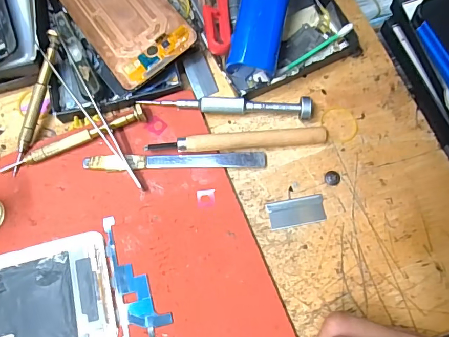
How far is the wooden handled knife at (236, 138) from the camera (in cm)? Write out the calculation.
Edges: (145, 147), (328, 134)
Real span parallel to the image plane ≈ 13.1 cm
Span in pixels = sqrt((328 - 145)^2 + (147 - 134)^2) = 183 px
Focal length ≈ 380 px
Depth = focal length * real span / span in pixels = 380 * 13.1 / 183 = 27.2 cm
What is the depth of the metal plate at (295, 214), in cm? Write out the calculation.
Edges: (269, 217), (323, 207)
Real span parallel to the image plane ≈ 3.9 cm
Span in pixels = sqrt((323 - 269)^2 + (217 - 207)^2) = 55 px
Depth = focal length * real span / span in pixels = 380 * 3.9 / 55 = 26.9 cm
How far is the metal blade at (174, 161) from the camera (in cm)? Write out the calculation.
Edges: (82, 163), (266, 159)
Real span parallel to the image plane ≈ 13.1 cm
Span in pixels = sqrt((266 - 82)^2 + (163 - 159)^2) = 184 px
Depth = focal length * real span / span in pixels = 380 * 13.1 / 184 = 27.1 cm
